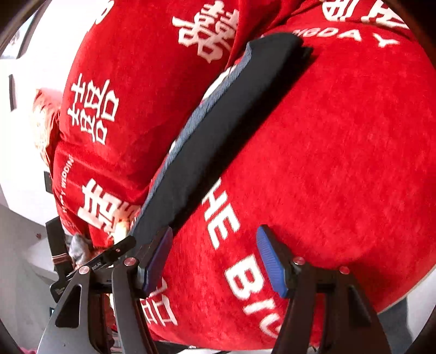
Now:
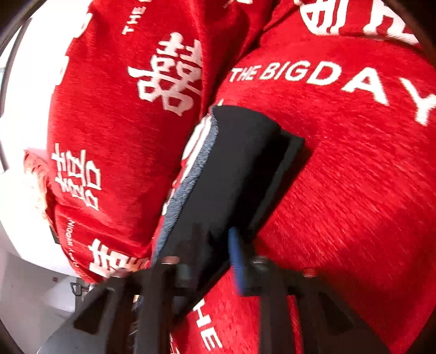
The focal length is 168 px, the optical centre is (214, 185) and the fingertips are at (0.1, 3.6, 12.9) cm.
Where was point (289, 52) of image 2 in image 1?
[308, 26]
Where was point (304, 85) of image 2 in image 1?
[315, 37]
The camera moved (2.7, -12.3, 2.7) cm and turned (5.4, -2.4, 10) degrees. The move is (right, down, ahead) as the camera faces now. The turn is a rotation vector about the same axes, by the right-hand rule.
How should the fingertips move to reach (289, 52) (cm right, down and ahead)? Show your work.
In image 1: (308, 26)
Lens distortion: too large to triangulate
Depth ≈ 14.5 cm
Right of the camera ≈ 9.4 cm
Down from the camera ≈ -16.7 cm
From the fingertips = (right, down, depth) - fingertips = (9.4, -16.7, 14.5) - (0.1, 3.6, 12.9) = (9.3, -20.3, 1.6) cm
Is that point where the fingertips would close? no
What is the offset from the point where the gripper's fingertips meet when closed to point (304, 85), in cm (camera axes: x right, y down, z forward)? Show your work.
In image 1: (315, 37)
Lens distortion: too large to triangulate
Depth ≈ 11.2 cm
Right of the camera ≈ 7.9 cm
Down from the camera ≈ -8.7 cm
From the fingertips = (right, down, depth) - fingertips = (7.9, -8.7, 11.2) - (0.1, 3.6, 12.9) = (7.8, -12.3, -1.7) cm
Is that point where the fingertips would close? no
